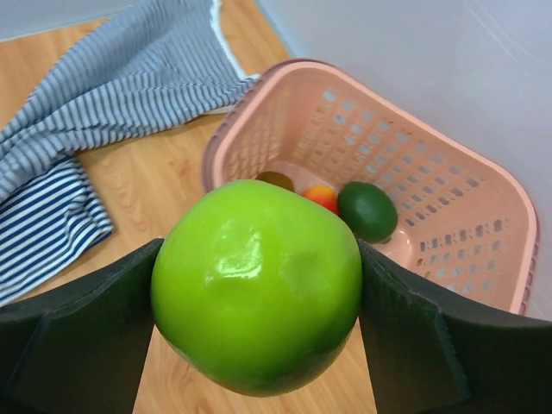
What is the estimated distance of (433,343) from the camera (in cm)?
7.4

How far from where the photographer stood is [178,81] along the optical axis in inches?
19.36

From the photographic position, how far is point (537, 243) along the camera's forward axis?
0.303 metres

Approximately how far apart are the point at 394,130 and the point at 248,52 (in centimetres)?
31.0

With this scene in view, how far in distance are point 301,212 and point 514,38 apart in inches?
11.95

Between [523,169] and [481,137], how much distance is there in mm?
51

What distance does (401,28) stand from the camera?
0.379 meters

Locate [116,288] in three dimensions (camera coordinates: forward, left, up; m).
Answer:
(0.099, 0.046, -0.025)

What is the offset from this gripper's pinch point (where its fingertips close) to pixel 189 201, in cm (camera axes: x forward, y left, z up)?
(28.9, 10.3, 2.4)

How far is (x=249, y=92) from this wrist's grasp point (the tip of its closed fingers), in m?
0.196

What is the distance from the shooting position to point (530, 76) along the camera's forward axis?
290mm

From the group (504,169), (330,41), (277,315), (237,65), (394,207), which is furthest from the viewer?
(237,65)

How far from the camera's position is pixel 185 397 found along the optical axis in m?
0.359

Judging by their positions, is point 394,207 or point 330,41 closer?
point 394,207

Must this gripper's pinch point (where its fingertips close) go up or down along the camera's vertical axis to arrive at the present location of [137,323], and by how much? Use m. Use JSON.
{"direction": "down", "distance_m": 0.021}

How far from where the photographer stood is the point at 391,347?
10.0 cm

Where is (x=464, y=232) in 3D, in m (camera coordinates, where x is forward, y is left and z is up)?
(0.380, -0.218, -0.031)

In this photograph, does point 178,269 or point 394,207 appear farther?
point 394,207

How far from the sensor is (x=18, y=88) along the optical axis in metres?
0.450

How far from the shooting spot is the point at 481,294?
0.308 meters

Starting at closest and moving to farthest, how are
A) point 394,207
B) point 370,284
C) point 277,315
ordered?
point 277,315, point 370,284, point 394,207

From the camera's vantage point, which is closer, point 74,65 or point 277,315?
point 277,315

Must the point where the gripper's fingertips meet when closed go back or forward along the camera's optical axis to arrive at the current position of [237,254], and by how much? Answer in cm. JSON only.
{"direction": "back", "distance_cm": 5.0}

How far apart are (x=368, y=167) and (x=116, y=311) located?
0.369m

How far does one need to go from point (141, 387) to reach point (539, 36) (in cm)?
49.7

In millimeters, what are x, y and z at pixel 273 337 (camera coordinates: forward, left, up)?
(96, 0, -38)

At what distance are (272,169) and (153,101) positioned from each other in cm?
18.4
